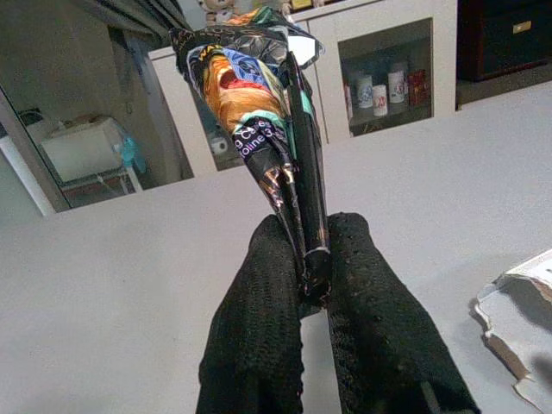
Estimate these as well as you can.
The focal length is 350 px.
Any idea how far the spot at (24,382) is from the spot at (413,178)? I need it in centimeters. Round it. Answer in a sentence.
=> Measured point to point, the spot at (24,382) and the spot at (413,178) are 38 centimeters apart.
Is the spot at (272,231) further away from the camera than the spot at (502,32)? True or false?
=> false
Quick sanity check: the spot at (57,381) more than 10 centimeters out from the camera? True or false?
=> true
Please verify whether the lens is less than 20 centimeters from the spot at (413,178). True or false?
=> false
